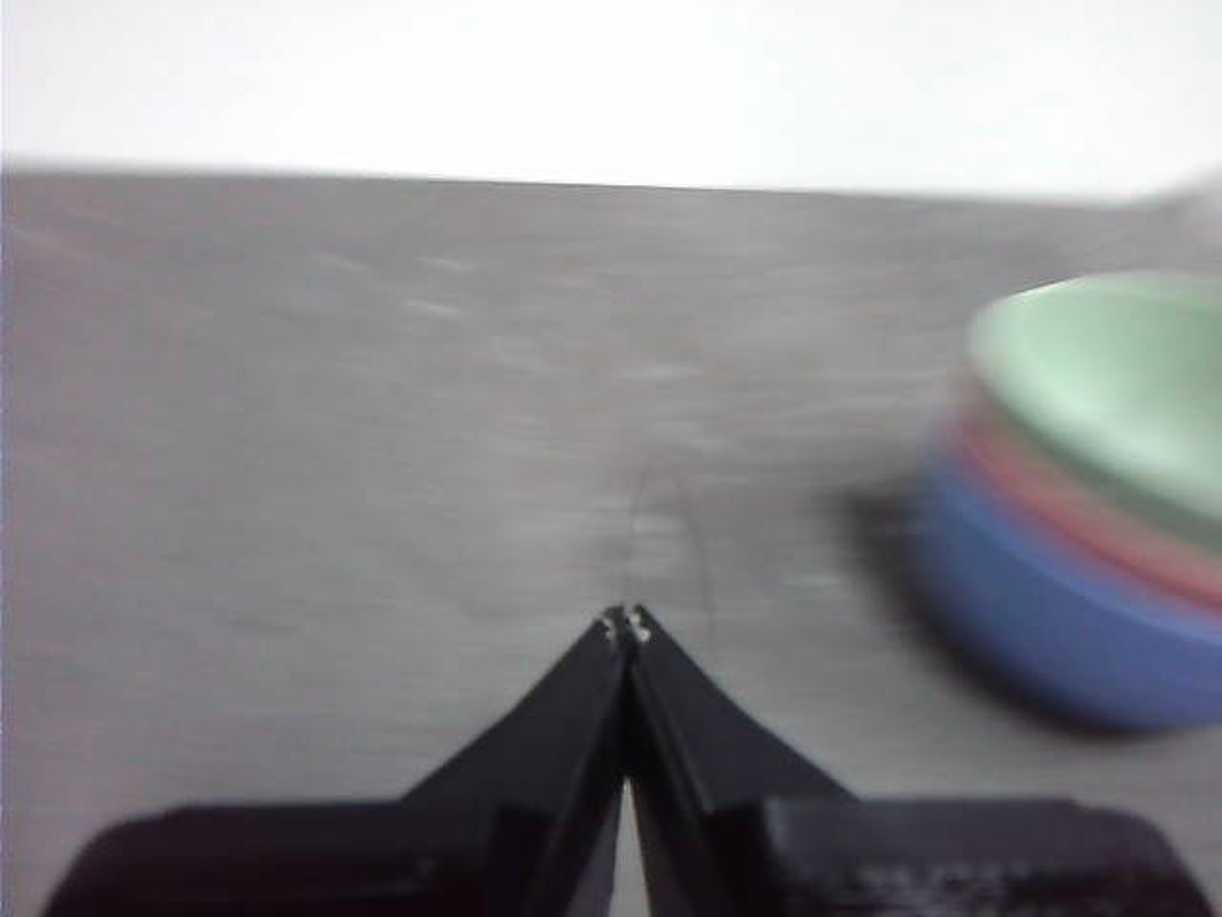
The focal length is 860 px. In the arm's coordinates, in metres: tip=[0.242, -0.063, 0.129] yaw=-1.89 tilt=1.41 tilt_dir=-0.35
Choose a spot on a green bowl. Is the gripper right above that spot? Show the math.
Green bowl: pixel (1117, 379)
Going straight down, the gripper lands: below the picture
Gap right in the picture ≈ 0.201 m
Gap up in the picture ≈ 0.213 m
Picture right, in the arm's axes = (cos(yaw), sin(yaw)) = (cos(-1.89), sin(-1.89)) = (-0.314, -0.949)
Picture up, in the arm's axes = (-sin(yaw), cos(yaw)) = (0.949, -0.314)
Move = gap right × picture right + gap up × picture up = 0.201 × (-0.314, -0.949) + 0.213 × (0.949, -0.314) = (0.139, -0.258) m
Goal = tip + move = (0.242, -0.063) + (0.139, -0.258) = (0.381, -0.321) m
Distance to move = √(0.139² + (-0.258)²) = 0.293 m
Lined up (within 0.02 m)? 0.293 ≥ 0.02, so no
